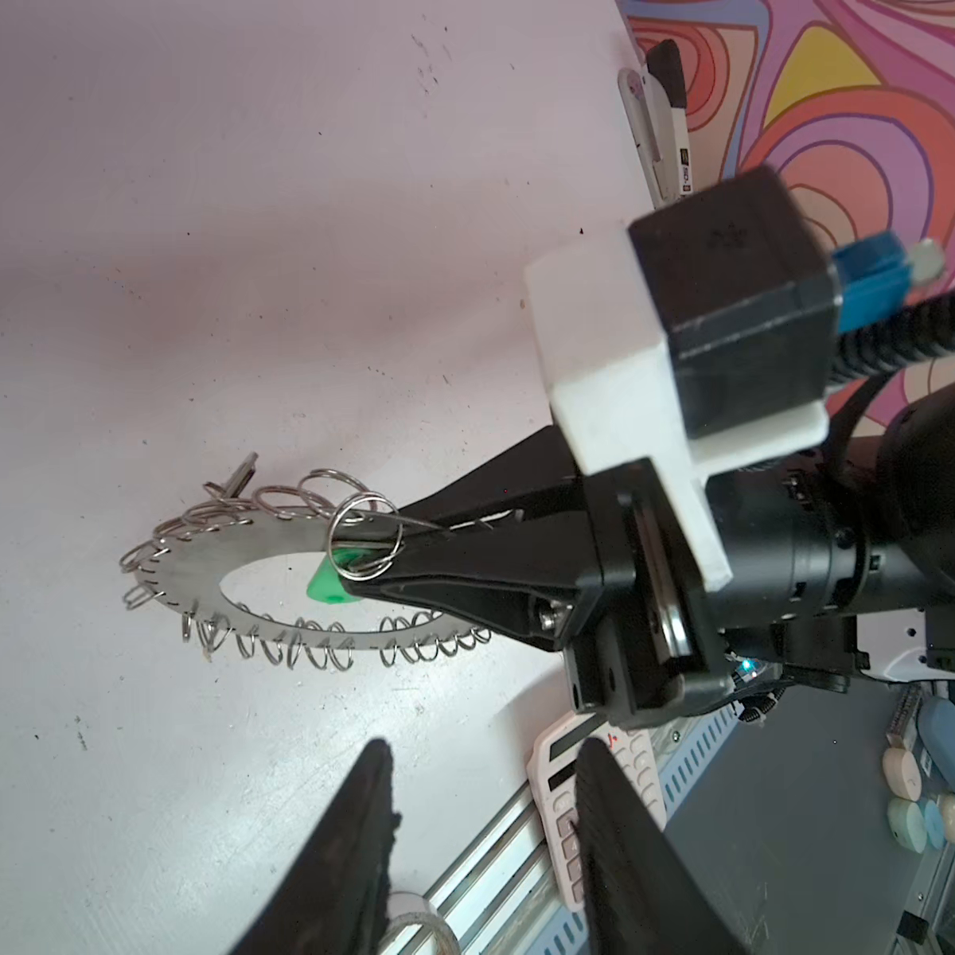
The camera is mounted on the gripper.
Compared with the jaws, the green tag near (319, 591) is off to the left.
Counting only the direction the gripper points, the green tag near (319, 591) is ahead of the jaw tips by 9.1 centimetres.
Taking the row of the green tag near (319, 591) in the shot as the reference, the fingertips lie below it.
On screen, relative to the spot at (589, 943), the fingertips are higher.
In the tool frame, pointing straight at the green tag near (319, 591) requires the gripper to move down.
